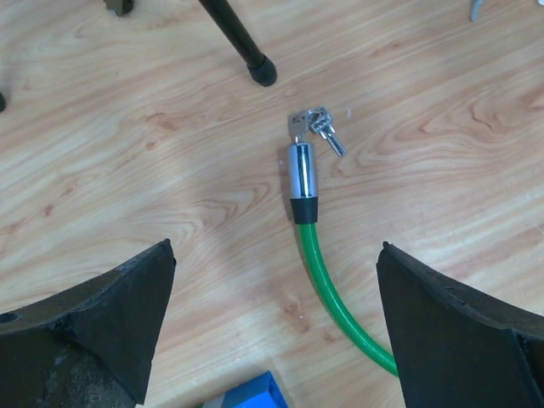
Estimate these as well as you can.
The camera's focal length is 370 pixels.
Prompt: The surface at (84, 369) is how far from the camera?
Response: 3.1 in

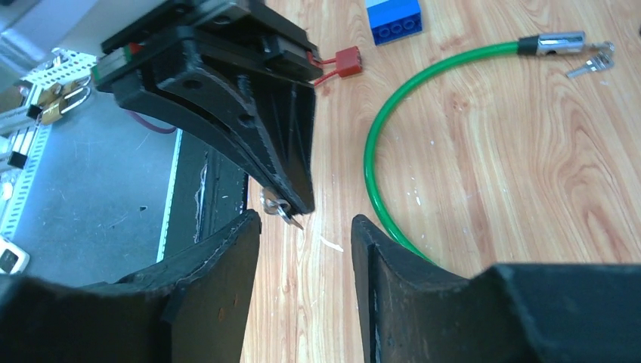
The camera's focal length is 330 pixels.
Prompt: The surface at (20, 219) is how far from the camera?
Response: 22.8 in

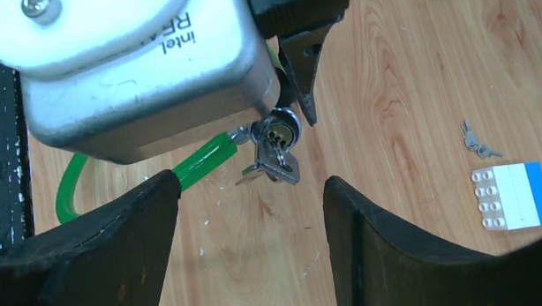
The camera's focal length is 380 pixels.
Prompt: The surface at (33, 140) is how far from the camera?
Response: 13.4 in

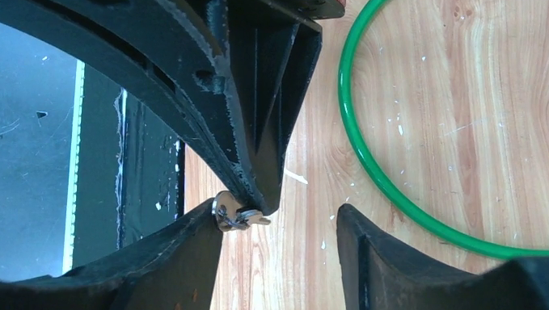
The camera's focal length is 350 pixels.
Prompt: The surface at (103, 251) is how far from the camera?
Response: 14.1 in

